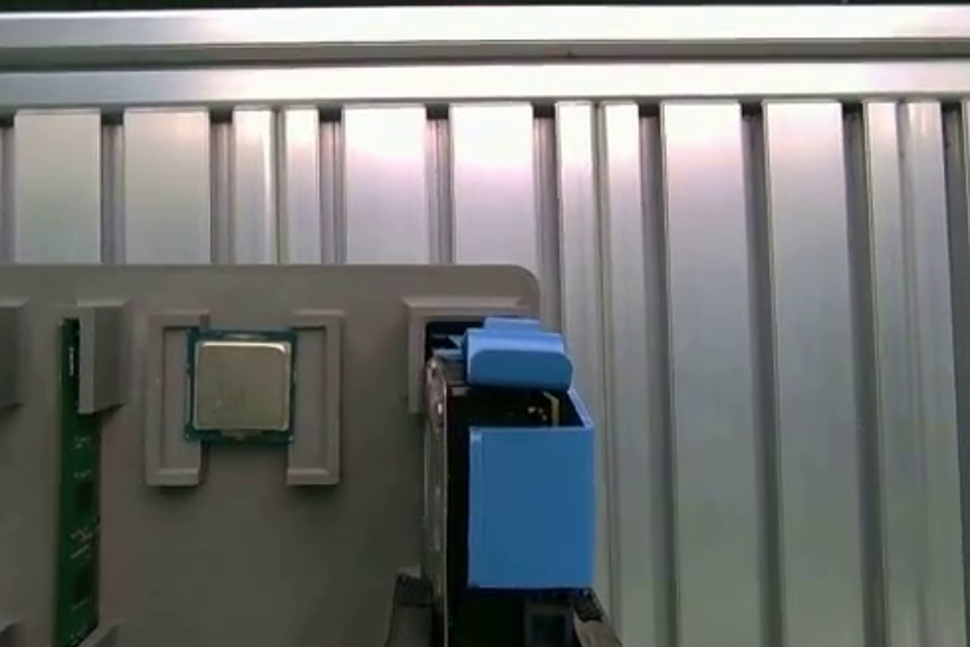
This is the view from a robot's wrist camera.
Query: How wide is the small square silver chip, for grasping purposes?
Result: roughly 3.3 cm
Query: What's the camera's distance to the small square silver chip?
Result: roughly 26.3 cm
